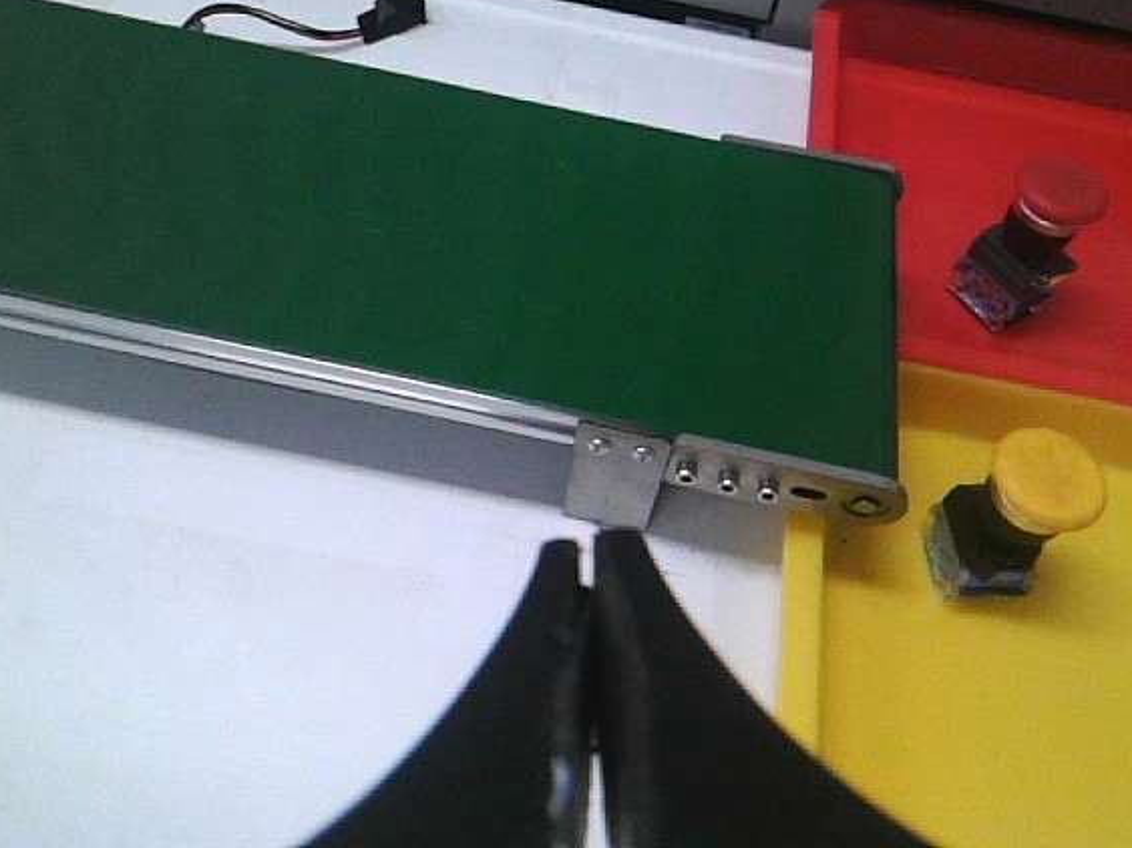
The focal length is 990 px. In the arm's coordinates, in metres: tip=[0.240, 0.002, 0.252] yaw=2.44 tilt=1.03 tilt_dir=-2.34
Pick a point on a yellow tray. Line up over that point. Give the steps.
Yellow tray: at (1060, 716)
Where the gripper would land: below the picture
Error right in the picture ≈ 0.189 m
Error up in the picture ≈ 0.068 m
Picture right, in the arm's axes = (cos(yaw), sin(yaw)) = (cos(2.44), sin(2.44)) = (-0.764, 0.645)
Picture up, in the arm's axes = (-sin(yaw), cos(yaw)) = (-0.645, -0.764)
Move = error right × picture right + error up × picture up = 0.189 × (-0.764, 0.645) + 0.068 × (-0.645, -0.764) = (-0.188, 0.070) m
Goal = tip + move = (0.240, 0.002) + (-0.188, 0.070) = (0.052, 0.072) m
Distance to move = √((-0.188)² + 0.070²) = 0.201 m
Lined up already (within 0.02 m)? 0.201 ≥ 0.02, so no
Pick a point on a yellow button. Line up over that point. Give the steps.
Yellow button: at (1046, 481)
Where the gripper would land: below the picture
Error right in the picture ≈ 0.165 m
Error up in the picture ≈ 0.120 m
Picture right, in the arm's axes = (cos(yaw), sin(yaw)) = (cos(2.44), sin(2.44)) = (-0.764, 0.645)
Picture up, in the arm's axes = (-sin(yaw), cos(yaw)) = (-0.645, -0.764)
Move = error right × picture right + error up × picture up = 0.165 × (-0.764, 0.645) + 0.120 × (-0.645, -0.764) = (-0.203, 0.015) m
Goal = tip + move = (0.240, 0.002) + (-0.203, 0.015) = (0.037, 0.017) m
Distance to move = √((-0.203)² + 0.015²) = 0.204 m
Lined up already (within 0.02 m)? 0.204 ≥ 0.02, so no
